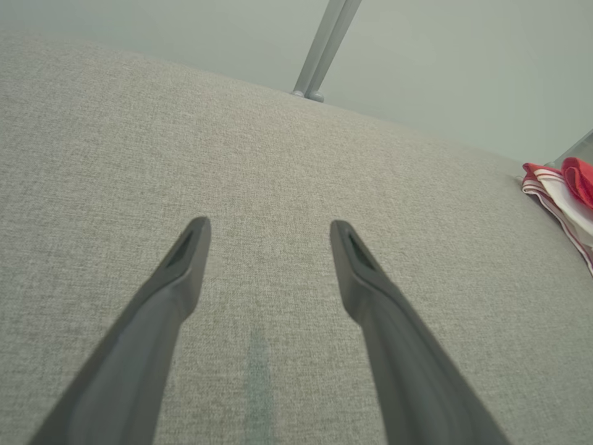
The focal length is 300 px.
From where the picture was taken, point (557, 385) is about 214 mm away.
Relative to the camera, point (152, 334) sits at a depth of 62 mm.
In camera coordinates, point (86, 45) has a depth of 256 mm.
